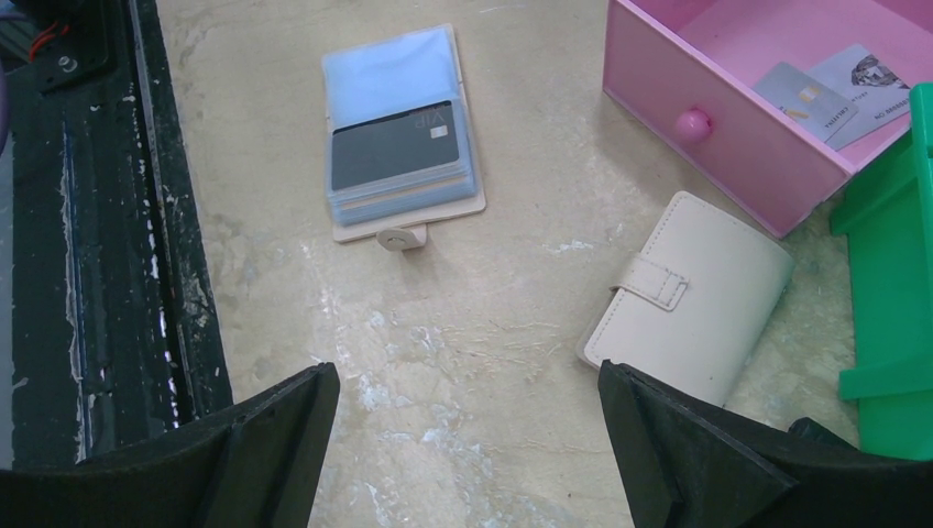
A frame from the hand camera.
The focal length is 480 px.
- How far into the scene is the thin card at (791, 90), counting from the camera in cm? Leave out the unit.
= 29.4
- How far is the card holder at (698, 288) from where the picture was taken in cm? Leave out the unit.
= 23.9
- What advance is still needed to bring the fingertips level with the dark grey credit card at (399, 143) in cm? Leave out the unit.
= 20.5
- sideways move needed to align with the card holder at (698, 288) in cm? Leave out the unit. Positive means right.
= 11.6
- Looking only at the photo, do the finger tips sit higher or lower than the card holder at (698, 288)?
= lower
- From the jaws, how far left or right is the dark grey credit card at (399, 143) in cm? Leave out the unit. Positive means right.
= -4.4
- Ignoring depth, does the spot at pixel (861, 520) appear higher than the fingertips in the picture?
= no
